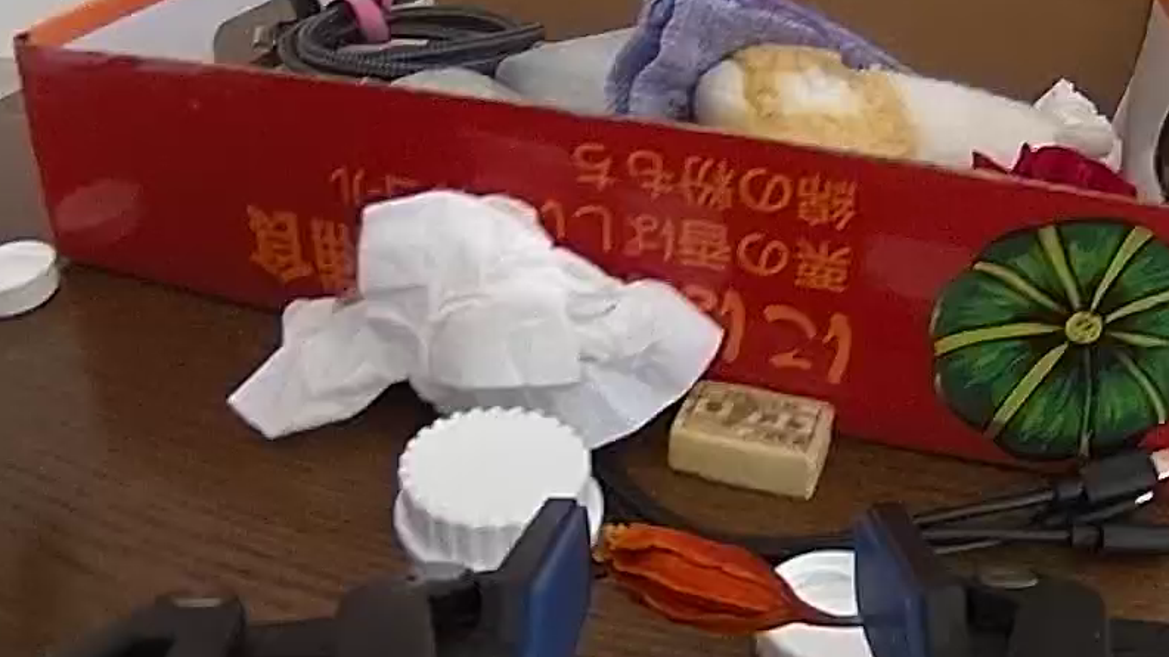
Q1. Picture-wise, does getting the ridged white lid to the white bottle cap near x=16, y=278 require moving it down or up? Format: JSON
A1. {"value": "up"}

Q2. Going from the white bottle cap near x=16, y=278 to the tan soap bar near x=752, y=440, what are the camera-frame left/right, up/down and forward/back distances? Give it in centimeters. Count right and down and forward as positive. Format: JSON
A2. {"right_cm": 20.8, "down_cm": 3.3, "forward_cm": -4.1}

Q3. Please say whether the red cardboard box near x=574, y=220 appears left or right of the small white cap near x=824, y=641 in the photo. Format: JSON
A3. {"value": "left"}

